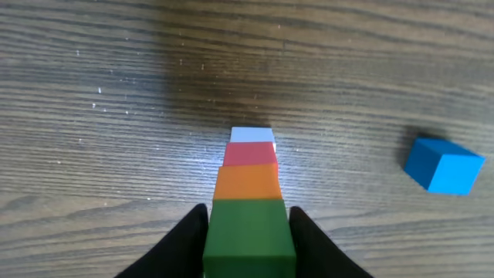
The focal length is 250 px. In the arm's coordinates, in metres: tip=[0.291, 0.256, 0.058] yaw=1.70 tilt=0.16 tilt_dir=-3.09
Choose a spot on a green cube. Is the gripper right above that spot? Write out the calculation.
Green cube: pixel (248, 231)
Spot straight below the gripper: (246, 150)
Gap right in the image ≈ 0.000 m
Gap up in the image ≈ 0.010 m (measured in the arm's xy plane; from this camera angle, the point appears below the landing spot)
Image right, in the arm's axes = (cos(yaw), sin(yaw)) = (cos(1.70), sin(1.70)) = (-0.129, 0.992)
Image up, in the arm's axes = (-sin(yaw), cos(yaw)) = (-0.992, -0.129)
Move = gap right × image right + gap up × image up = 0.000 × (-0.129, 0.992) + 0.010 × (-0.992, -0.129) = (-0.010, -0.001) m
Goal = tip + move = (0.291, 0.256) + (-0.010, -0.001) = (0.281, 0.255) m
Distance to move = √((-0.010)² + (-0.001)²) = 0.010 m
Lined up (within 0.02 m)? 0.010 < 0.02, so yes
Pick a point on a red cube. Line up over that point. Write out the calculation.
Red cube: pixel (250, 154)
Spot straight below the gripper: (246, 150)
Gap right in the image ≈ 0.002 m
Gap up in the image ≈ 0.015 m
Image right, in the arm's axes = (cos(yaw), sin(yaw)) = (cos(1.70), sin(1.70)) = (-0.129, 0.992)
Image up, in the arm's axes = (-sin(yaw), cos(yaw)) = (-0.992, -0.129)
Move = gap right × image right + gap up × image up = 0.002 × (-0.129, 0.992) + 0.015 × (-0.992, -0.129) = (-0.015, 0.000) m
Goal = tip + move = (0.291, 0.256) + (-0.015, 0.000) = (0.276, 0.256) m
Distance to move = √((-0.015)² + 0.000²) = 0.015 m
Lined up to begin with (within 0.02 m)? 0.015 < 0.02, so yes
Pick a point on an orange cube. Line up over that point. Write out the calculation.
Orange cube: pixel (248, 183)
Spot straight below the gripper: (246, 150)
Gap right in the image ≈ 0.001 m
Gap up in the image ≈ 0.013 m (measured in the arm's xy plane; from this camera angle, the point appears below the landing spot)
Image right, in the arm's axes = (cos(yaw), sin(yaw)) = (cos(1.70), sin(1.70)) = (-0.129, 0.992)
Image up, in the arm's axes = (-sin(yaw), cos(yaw)) = (-0.992, -0.129)
Move = gap right × image right + gap up × image up = 0.001 × (-0.129, 0.992) + 0.013 × (-0.992, -0.129) = (-0.013, -0.001) m
Goal = tip + move = (0.291, 0.256) + (-0.013, -0.001) = (0.278, 0.255) m
Distance to move = √((-0.013)² + (-0.001)²) = 0.013 m
Lined up to begin with (within 0.02 m)? 0.013 < 0.02, so yes
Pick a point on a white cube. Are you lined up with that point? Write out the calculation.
White cube: pixel (252, 135)
Spot straight below the gripper: (246, 150)
Gap right in the image ≈ 0.003 m
Gap up in the image ≈ 0.016 m
Image right, in the arm's axes = (cos(yaw), sin(yaw)) = (cos(1.70), sin(1.70)) = (-0.129, 0.992)
Image up, in the arm's axes = (-sin(yaw), cos(yaw)) = (-0.992, -0.129)
Move = gap right × image right + gap up × image up = 0.003 × (-0.129, 0.992) + 0.016 × (-0.992, -0.129) = (-0.016, 0.001) m
Goal = tip + move = (0.291, 0.256) + (-0.016, 0.001) = (0.275, 0.257) m
Distance to move = √((-0.016)² + 0.001²) = 0.016 m
Lined up (within 0.02 m)? 0.016 < 0.02, so yes
